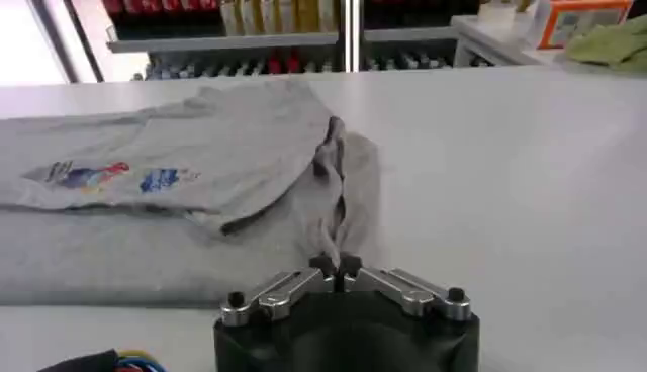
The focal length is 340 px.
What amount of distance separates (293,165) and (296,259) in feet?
0.421

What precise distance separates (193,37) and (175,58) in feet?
1.016

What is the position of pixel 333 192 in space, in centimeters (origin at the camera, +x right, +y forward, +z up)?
(0.5, 29.6, 0.0)

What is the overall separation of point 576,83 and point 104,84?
81.5 cm

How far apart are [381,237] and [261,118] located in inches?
10.28

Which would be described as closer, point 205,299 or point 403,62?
point 205,299

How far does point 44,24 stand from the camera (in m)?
1.757

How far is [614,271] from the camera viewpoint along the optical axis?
0.755ft

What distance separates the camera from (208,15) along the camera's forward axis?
48.71 inches

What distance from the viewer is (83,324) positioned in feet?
0.687

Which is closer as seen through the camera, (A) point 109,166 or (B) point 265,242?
(B) point 265,242

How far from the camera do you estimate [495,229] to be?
0.267 m

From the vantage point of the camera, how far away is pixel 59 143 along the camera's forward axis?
0.411m

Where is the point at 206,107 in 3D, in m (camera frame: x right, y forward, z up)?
(-0.172, 0.475, 0.120)

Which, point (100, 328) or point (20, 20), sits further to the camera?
point (20, 20)

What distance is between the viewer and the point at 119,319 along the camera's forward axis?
21.1 centimetres

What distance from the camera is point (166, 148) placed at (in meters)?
0.381
